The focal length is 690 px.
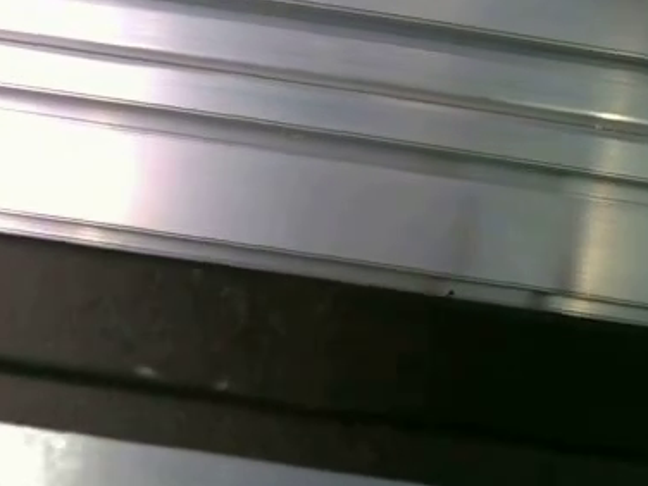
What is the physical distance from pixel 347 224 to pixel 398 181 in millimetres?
21

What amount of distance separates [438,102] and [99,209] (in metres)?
0.111

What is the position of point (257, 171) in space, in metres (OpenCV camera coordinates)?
(-0.021, -0.022, 0.217)

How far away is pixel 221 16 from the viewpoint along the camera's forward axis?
21.8 cm

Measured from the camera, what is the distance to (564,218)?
216mm

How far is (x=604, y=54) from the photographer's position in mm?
215

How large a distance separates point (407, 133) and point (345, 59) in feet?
0.098

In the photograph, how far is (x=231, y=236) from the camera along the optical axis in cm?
21.4

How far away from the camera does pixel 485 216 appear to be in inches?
8.51

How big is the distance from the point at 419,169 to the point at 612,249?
0.217ft

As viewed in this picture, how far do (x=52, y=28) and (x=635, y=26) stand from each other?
0.596 feet

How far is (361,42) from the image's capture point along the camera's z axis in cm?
21.8

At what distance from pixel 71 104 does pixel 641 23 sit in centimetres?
18.0

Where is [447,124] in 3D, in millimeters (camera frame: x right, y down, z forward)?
(39, -37, 218)

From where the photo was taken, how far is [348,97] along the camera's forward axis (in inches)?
8.64

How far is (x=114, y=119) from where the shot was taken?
219 millimetres

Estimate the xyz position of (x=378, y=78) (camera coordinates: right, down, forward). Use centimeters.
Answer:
(1.7, -5.1, 21.8)

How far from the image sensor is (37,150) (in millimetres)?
216
